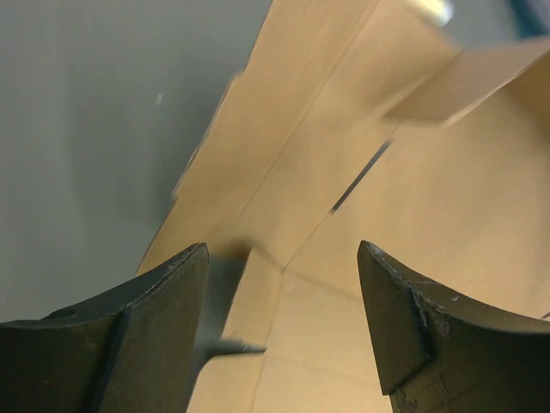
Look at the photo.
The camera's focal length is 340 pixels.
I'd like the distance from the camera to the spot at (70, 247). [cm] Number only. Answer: 19.4
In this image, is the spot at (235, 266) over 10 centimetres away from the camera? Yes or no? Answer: Yes.
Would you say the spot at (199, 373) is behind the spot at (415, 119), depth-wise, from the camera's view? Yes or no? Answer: Yes.
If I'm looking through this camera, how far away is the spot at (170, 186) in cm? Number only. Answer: 22.7
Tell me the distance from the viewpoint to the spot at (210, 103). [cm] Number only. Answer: 25.0
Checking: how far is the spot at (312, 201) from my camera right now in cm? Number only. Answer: 22.0
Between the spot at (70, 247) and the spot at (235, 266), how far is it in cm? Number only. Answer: 10.2
